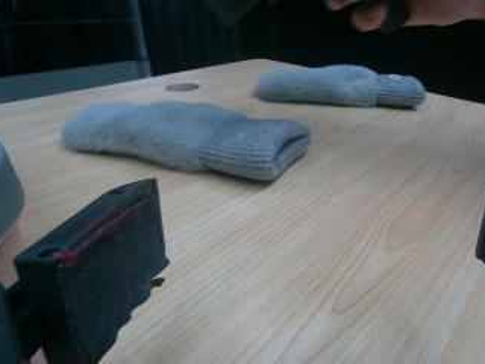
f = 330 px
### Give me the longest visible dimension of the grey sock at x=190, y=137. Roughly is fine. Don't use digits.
twenty-two centimetres

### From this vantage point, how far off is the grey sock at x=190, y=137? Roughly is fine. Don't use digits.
twenty-seven centimetres

